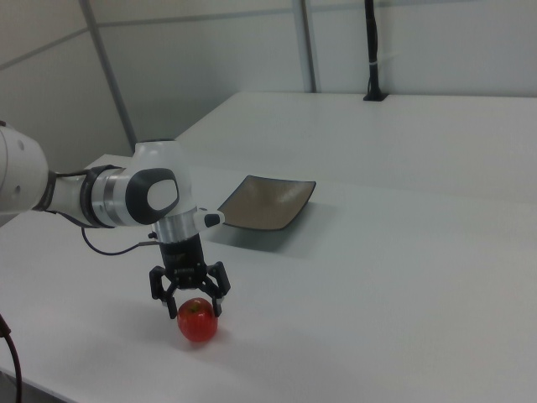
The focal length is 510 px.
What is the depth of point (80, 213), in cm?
83.2
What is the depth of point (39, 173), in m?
0.624
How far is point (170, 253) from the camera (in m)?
0.911
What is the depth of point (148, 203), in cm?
79.7
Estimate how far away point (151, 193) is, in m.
0.801
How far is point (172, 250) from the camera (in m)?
0.907
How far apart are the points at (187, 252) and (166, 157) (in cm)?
17.6
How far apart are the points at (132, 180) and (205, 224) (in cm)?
18.4
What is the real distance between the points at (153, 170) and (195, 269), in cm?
21.5
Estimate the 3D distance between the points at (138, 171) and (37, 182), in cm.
19.9
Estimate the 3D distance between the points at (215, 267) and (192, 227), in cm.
8.5
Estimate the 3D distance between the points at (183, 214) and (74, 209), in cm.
17.8
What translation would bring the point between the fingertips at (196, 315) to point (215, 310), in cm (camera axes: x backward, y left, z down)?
2.7, -3.8, -1.5
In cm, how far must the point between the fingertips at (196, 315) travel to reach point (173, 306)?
4.9
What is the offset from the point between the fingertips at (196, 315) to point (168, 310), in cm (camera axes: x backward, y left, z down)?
-0.4, 5.6, -0.9
